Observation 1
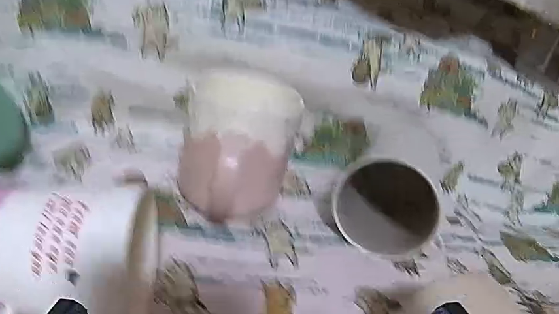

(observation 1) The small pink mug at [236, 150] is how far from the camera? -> 26.0 centimetres
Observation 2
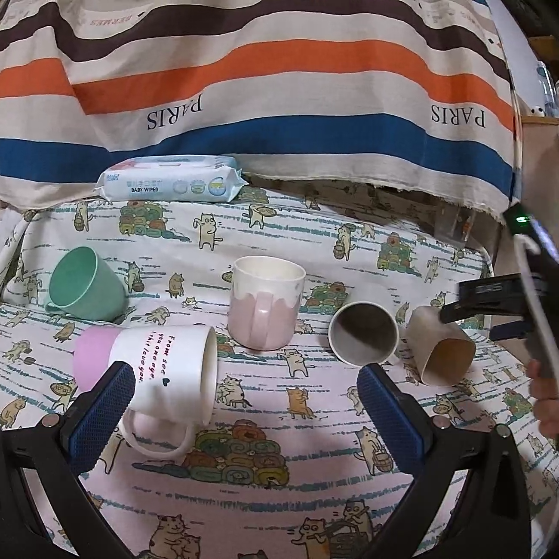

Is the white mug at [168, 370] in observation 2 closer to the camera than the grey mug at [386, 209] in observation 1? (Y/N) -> Y
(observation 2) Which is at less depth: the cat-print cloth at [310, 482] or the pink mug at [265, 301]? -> the cat-print cloth
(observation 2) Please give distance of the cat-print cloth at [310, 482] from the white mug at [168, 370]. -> 13.0 centimetres
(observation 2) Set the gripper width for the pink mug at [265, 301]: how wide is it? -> 7.7 centimetres
